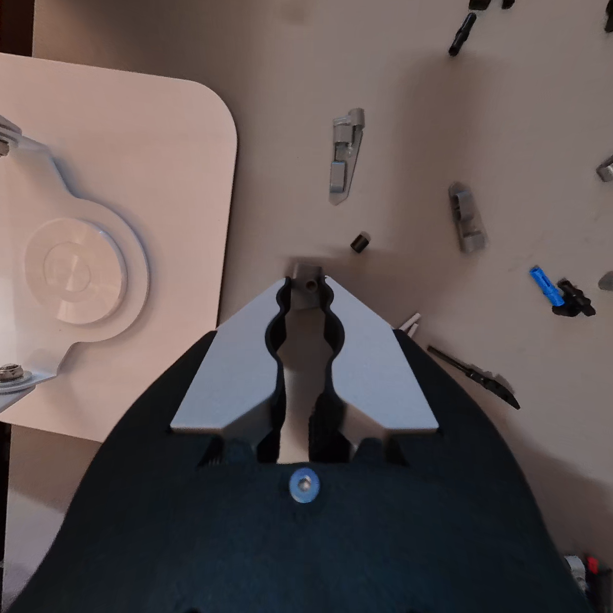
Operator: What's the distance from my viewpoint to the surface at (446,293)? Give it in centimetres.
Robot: 15.0 cm
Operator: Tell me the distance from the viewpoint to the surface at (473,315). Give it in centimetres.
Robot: 15.0 cm
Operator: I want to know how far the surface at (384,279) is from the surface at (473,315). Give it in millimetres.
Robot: 56 mm
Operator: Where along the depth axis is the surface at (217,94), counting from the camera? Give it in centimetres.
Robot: 14.2 cm
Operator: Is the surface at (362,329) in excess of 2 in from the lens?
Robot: Yes
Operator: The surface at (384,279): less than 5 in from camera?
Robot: No
